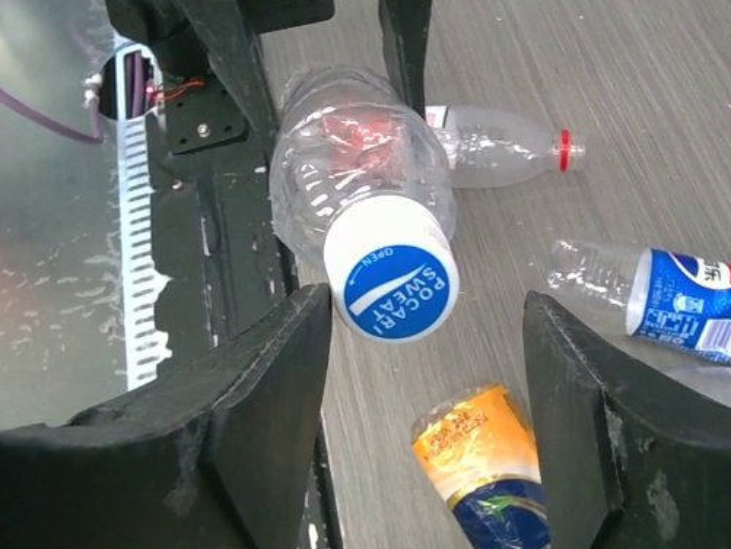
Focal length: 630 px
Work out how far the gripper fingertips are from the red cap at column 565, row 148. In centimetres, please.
Approx. 33.1 centimetres
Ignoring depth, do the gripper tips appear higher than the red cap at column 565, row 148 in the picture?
No
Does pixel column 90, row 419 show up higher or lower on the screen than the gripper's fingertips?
Lower
